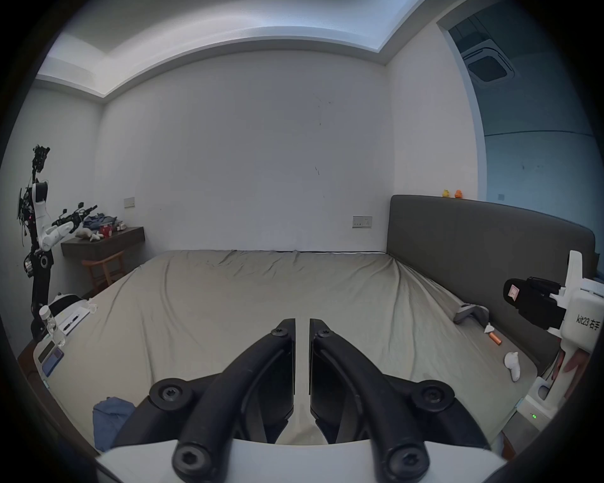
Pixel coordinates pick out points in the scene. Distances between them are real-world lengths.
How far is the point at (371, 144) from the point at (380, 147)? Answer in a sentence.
The distance from the point at (371, 144) to the point at (380, 147) is 0.09 m.
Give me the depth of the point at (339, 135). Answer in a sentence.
The range from the camera to the point at (339, 135) is 1.25 m.
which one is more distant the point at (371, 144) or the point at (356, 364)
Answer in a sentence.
Of the point at (371, 144) and the point at (356, 364), the one sitting further away is the point at (371, 144).
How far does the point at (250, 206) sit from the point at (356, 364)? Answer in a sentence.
distance from the point at (356, 364) to the point at (250, 206) is roughly 1.39 m
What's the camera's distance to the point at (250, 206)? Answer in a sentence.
From the viewpoint of this photo, the point at (250, 206) is 1.34 m away.
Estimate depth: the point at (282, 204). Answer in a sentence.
The camera is separated from the point at (282, 204) by 1.36 m.
